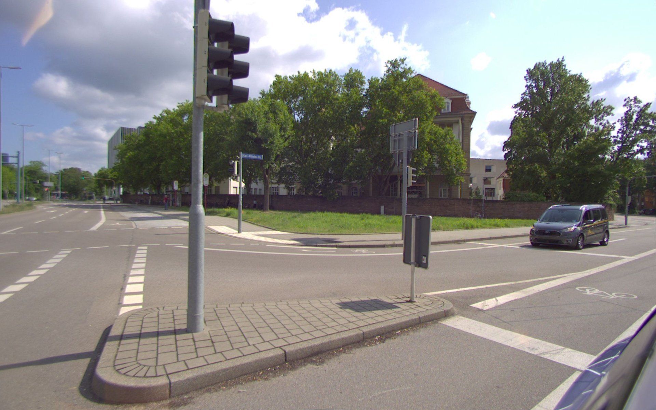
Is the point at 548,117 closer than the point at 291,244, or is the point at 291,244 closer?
the point at 291,244

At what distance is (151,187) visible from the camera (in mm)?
77993

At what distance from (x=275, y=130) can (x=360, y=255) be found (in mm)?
20454

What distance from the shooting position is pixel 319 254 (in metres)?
10.4

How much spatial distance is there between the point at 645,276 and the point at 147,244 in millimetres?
13251

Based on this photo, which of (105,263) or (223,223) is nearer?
(105,263)

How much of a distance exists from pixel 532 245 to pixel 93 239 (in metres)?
17.0

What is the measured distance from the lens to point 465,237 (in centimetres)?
1622

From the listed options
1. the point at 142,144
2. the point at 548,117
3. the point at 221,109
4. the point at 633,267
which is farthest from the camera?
the point at 142,144

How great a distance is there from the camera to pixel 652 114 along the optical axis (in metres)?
42.1

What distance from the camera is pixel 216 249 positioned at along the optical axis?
1026cm

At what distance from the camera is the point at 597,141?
42.8 metres

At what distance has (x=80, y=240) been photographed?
11711 mm

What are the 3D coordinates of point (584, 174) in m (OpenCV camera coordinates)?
(32.71, -3.26, 42.53)

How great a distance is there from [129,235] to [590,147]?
51885 mm

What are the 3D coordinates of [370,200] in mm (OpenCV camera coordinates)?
(6153, -67, 44805)

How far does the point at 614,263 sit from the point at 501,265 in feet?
11.5

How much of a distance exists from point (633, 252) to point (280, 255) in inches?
496

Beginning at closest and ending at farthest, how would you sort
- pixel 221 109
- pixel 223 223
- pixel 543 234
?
pixel 221 109, pixel 543 234, pixel 223 223

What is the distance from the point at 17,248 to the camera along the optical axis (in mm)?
9787

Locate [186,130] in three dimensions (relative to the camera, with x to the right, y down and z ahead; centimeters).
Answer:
(-2273, -1134, 5630)

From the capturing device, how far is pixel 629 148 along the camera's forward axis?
43405mm
